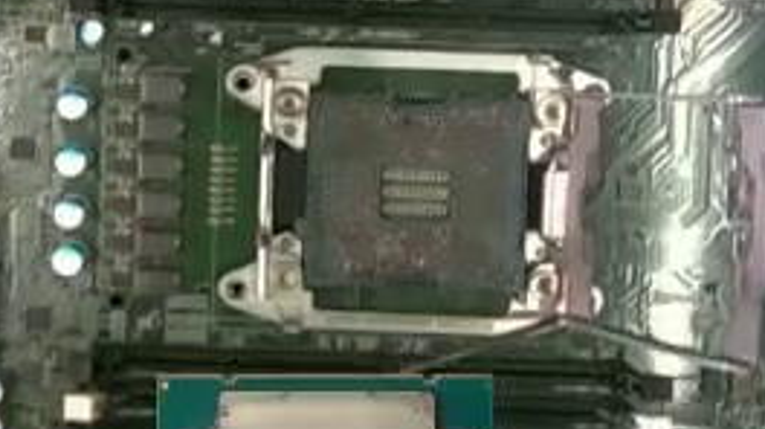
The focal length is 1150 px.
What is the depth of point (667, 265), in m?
0.311
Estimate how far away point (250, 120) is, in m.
0.311
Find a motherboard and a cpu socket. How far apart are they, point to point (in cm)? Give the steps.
Motherboard: pixel (580, 134), depth: about 30.8 cm
Cpu socket: pixel (424, 178), depth: about 30.9 cm
Difference in the image plane: about 4.4 cm
Depth difference = 30.9 - 30.8 = 0.1 cm
Distance = sqrt(difference in the image plane^2 + depth difference^2) = sqrt(4.4^2 + 0.1^2) = 4.4 cm
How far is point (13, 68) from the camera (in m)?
0.312
